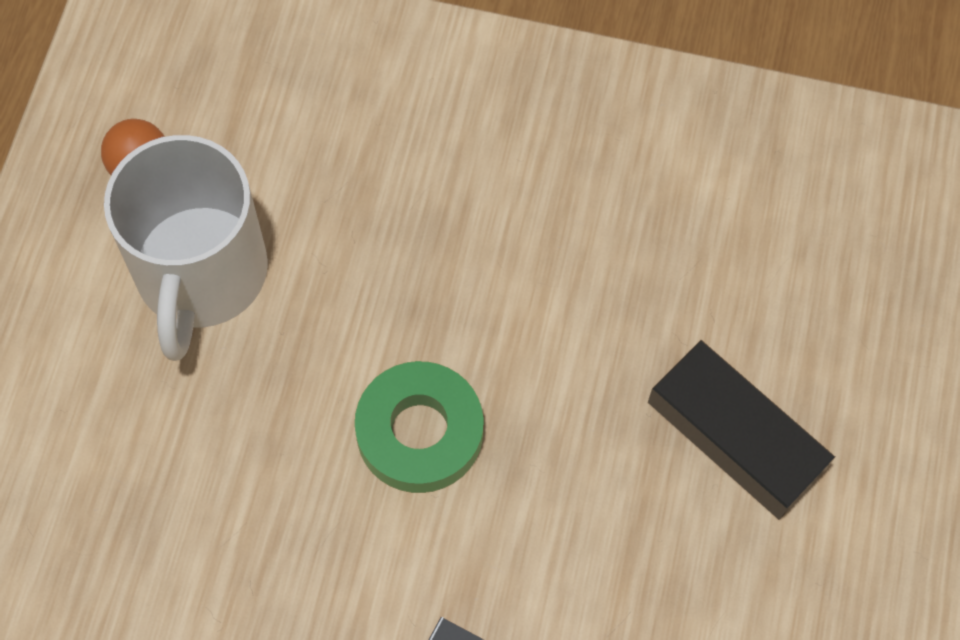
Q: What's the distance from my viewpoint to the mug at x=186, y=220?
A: Approx. 0.973 m.
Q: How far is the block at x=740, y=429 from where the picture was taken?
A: Approx. 0.904 m.
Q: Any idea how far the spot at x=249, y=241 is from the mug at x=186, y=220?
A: Approx. 0.086 m.
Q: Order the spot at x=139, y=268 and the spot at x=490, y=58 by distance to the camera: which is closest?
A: The spot at x=139, y=268.
